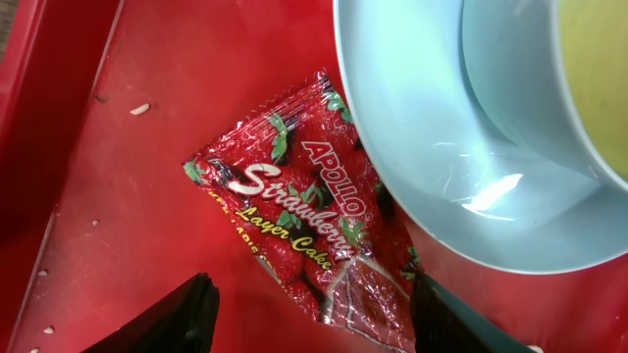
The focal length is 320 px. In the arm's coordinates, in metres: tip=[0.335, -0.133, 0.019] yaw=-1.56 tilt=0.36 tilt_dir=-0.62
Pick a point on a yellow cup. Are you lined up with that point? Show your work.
Yellow cup: at (599, 68)
Going straight down, the gripper lands at: (299, 261)
Gap right in the picture ~ 0.067 m
Gap up in the picture ~ 0.062 m
Picture right, in the arm's axes = (cos(yaw), sin(yaw)) = (cos(-1.56), sin(-1.56)) = (0.011, -1.000)
Picture up, in the arm's axes = (-sin(yaw), cos(yaw)) = (1.000, 0.011)
Move = gap right * picture right + gap up * picture up = 0.067 * (0.011, -1.000) + 0.062 * (1.000, 0.011) = (0.063, -0.066) m
Goal = tip + move = (0.335, -0.133) + (0.063, -0.066) = (0.398, -0.199) m
Length of the move = sqrt(0.063**2 + (-0.066)**2) = 0.091 m
Lined up (within 0.02 m)? 0.091 >= 0.02, so no
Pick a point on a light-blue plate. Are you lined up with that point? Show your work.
Light-blue plate: at (422, 147)
Going straight down, the gripper lands at: (299, 261)
Gap right in the picture ~ 0.048 m
Gap up in the picture ~ 0.040 m
Picture right, in the arm's axes = (cos(yaw), sin(yaw)) = (cos(-1.56), sin(-1.56)) = (0.011, -1.000)
Picture up, in the arm's axes = (-sin(yaw), cos(yaw)) = (1.000, 0.011)
Move = gap right * picture right + gap up * picture up = 0.048 * (0.011, -1.000) + 0.040 * (1.000, 0.011) = (0.041, -0.048) m
Goal = tip + move = (0.335, -0.133) + (0.041, -0.048) = (0.376, -0.181) m
Length of the move = sqrt(0.041**2 + (-0.048)**2) = 0.063 m
Lined up (within 0.02 m)? 0.063 >= 0.02, so no
